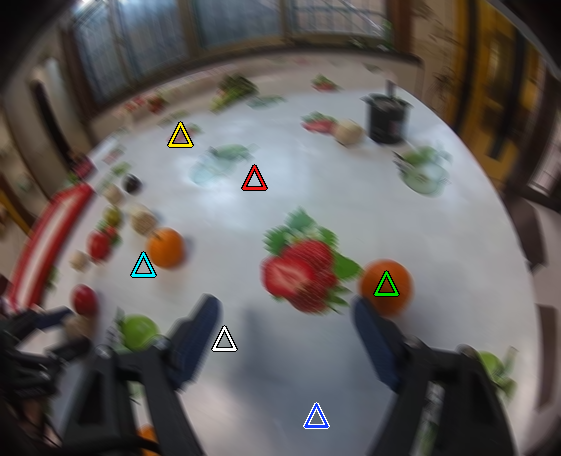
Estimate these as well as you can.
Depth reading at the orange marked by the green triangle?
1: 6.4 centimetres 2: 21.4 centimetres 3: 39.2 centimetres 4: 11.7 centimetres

4: 11.7 centimetres

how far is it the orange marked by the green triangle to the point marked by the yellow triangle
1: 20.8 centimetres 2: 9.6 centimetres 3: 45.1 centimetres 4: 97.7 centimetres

3: 45.1 centimetres

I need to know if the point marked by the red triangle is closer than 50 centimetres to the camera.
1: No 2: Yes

2: Yes

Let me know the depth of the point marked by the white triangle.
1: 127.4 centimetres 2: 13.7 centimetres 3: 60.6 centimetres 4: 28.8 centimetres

2: 13.7 centimetres

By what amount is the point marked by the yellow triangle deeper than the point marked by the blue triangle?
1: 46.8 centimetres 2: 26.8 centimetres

2: 26.8 centimetres

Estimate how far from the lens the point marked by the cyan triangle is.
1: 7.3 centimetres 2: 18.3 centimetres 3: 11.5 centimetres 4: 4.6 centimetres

2: 18.3 centimetres

